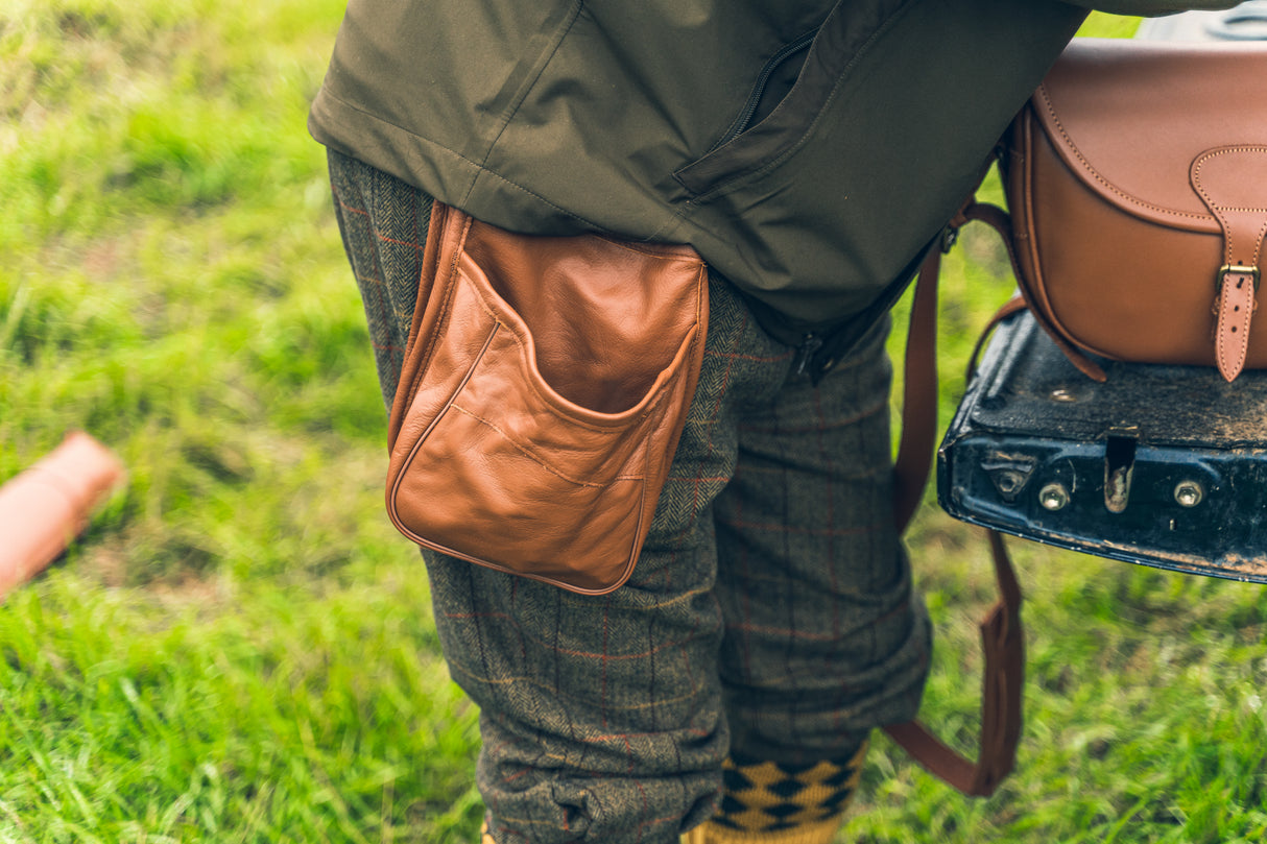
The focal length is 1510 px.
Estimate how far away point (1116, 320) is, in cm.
114.4
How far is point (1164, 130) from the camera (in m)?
1.114
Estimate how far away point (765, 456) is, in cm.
132.3
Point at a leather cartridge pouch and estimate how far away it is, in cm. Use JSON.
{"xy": [543, 400], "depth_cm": 103.8}
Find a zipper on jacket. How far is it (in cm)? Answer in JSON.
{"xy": [763, 82], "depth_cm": 102.6}
